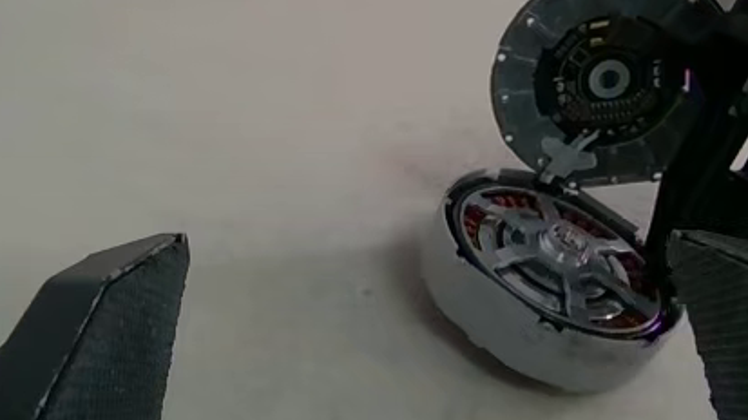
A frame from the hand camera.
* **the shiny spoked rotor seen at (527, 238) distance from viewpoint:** 0.26 metres
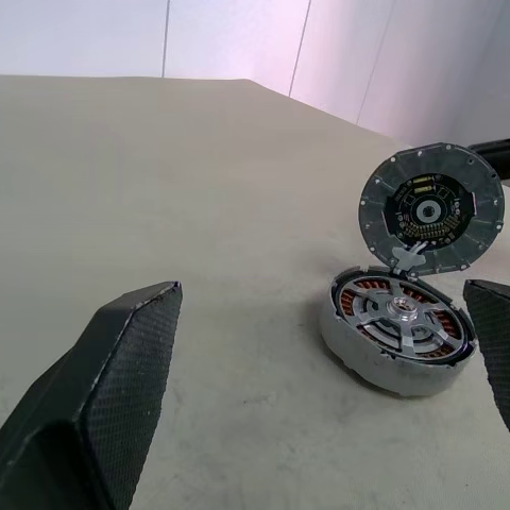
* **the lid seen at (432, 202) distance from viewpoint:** 0.27 metres
